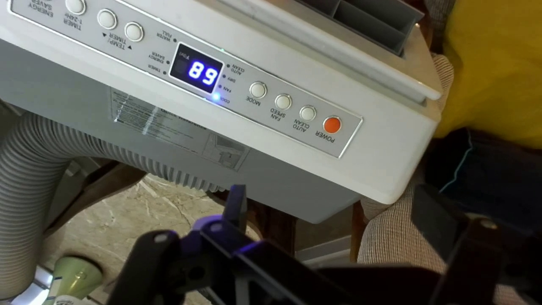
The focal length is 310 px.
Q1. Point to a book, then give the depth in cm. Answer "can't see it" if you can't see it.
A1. can't see it

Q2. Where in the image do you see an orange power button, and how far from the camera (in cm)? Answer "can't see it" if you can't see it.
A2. [332, 124], 29.7cm

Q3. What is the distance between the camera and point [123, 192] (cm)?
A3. 75.5

